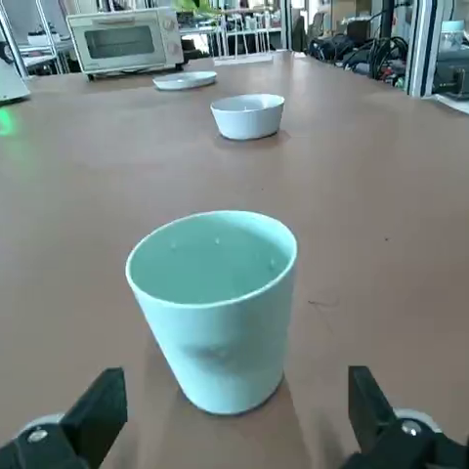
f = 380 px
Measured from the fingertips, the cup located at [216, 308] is 0.033 meters away.
